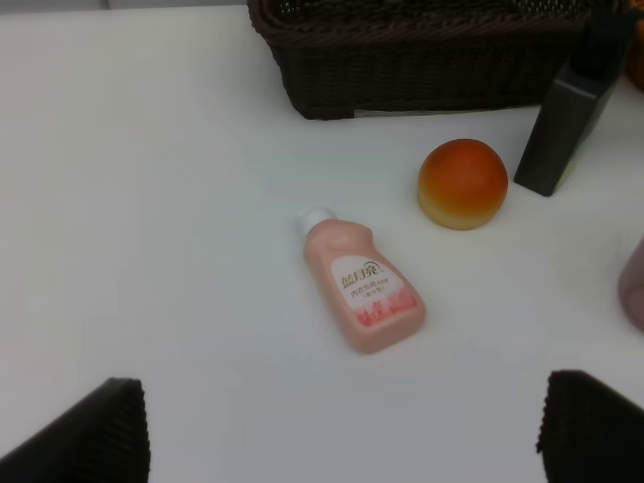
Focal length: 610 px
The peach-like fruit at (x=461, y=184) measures 6.6 cm across.
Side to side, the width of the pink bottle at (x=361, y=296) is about 5.0 cm.
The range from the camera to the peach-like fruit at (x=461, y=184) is 44.8 cm.
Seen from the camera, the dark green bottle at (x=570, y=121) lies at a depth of 43.1 cm.
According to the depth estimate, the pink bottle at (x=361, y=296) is 40.5 cm from the camera.
